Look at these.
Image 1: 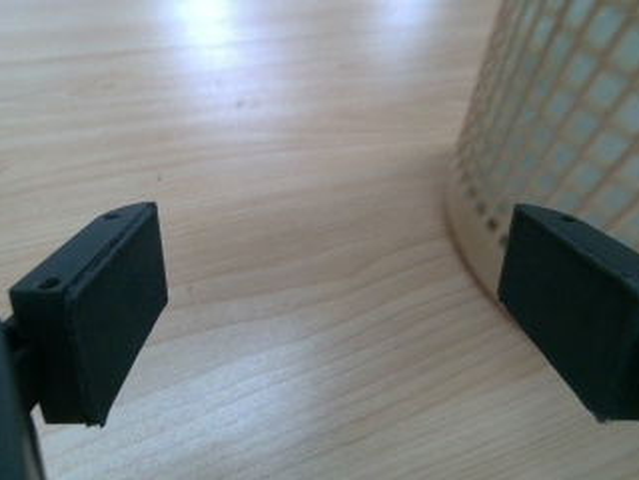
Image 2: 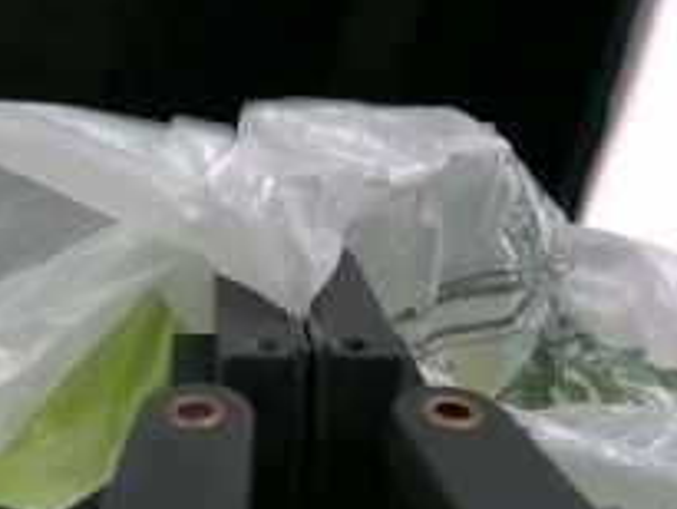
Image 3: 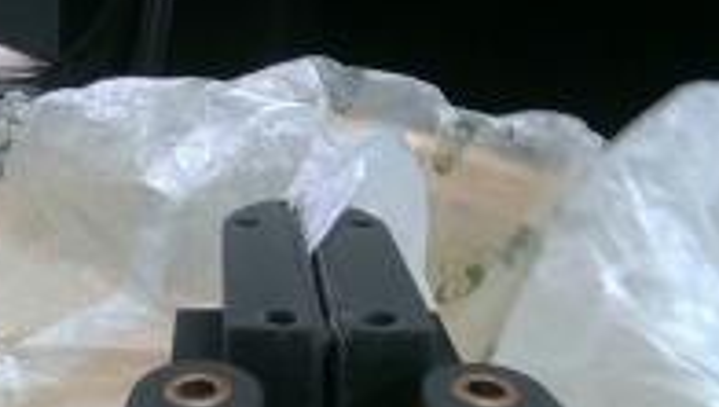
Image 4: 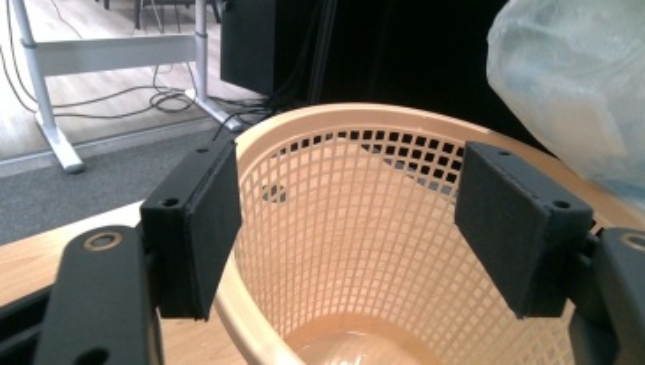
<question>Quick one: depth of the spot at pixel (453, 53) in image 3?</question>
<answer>about 1.484 metres</answer>
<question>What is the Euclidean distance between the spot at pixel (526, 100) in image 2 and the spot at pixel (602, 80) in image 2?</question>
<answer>about 0.151 metres</answer>
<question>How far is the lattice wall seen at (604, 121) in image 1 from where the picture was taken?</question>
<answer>about 0.135 metres</answer>
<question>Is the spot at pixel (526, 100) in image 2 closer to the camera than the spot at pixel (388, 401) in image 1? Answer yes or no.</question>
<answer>no</answer>
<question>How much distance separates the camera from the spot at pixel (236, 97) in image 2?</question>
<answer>about 1.430 metres</answer>
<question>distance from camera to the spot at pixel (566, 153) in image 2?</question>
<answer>about 1.590 metres</answer>
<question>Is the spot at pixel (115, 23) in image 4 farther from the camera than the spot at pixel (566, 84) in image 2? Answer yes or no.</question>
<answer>yes</answer>
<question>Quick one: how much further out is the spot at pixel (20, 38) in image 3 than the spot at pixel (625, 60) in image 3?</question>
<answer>about 0.678 metres</answer>
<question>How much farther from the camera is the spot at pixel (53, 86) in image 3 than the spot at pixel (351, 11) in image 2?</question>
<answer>0.551 metres</answer>
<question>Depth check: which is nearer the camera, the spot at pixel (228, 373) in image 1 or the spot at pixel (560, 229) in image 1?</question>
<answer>the spot at pixel (560, 229) in image 1</answer>
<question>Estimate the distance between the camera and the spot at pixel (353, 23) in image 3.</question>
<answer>about 1.599 metres</answer>
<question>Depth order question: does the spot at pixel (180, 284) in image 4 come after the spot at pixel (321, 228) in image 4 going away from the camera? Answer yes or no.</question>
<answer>no</answer>
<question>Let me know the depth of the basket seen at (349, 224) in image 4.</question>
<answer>about 0.356 metres</answer>
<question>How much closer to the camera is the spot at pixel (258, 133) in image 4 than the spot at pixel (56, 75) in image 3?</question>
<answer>1.779 metres</answer>
